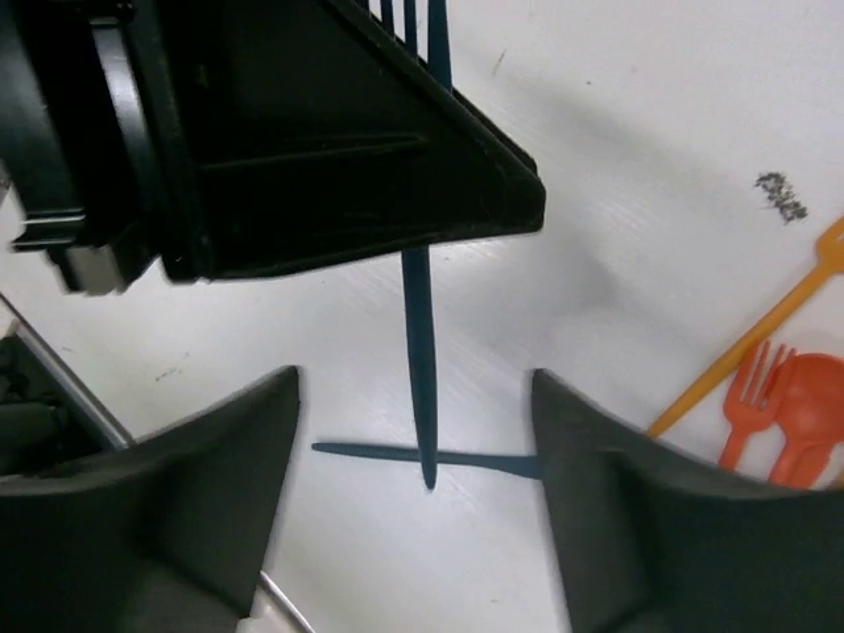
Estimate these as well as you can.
Q: How much more forward travel do the fingers need to be level with the smaller fork located at (752,402)?
A: 5.1 centimeters
Q: State whether the smaller fork located at (752,402) appears left or right of the gripper.
A: Right
